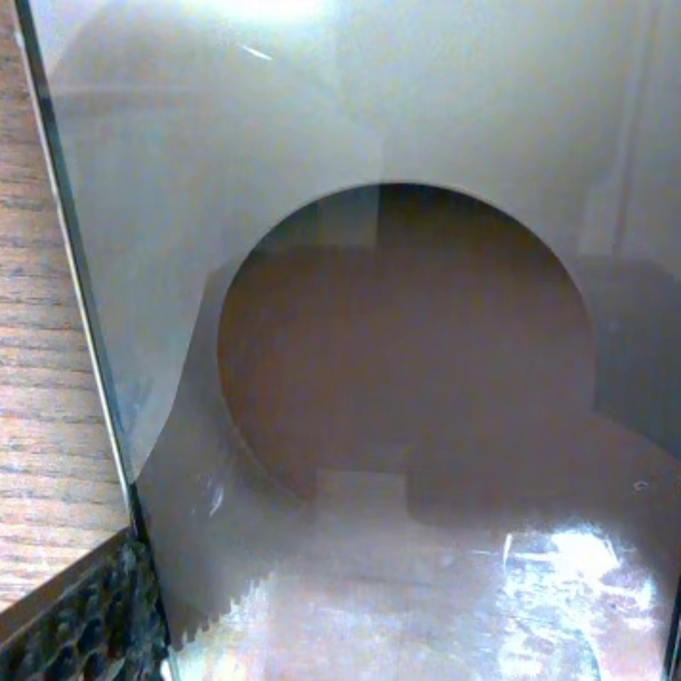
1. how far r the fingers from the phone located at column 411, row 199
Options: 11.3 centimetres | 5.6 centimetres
5.6 centimetres
